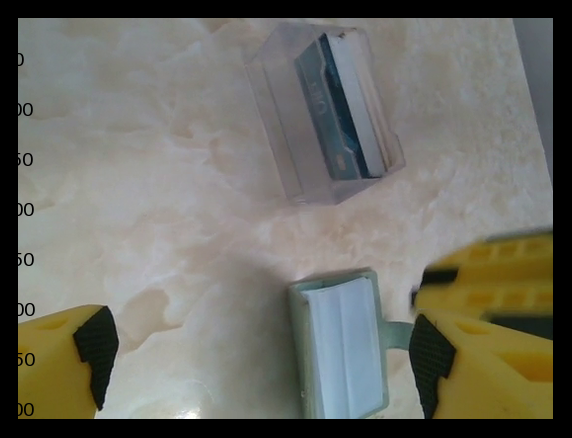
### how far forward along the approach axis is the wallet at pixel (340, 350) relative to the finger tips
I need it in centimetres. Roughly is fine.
12cm.

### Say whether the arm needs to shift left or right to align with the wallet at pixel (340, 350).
Right.

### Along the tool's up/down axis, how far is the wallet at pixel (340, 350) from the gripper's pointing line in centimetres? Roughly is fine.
Down by 15cm.

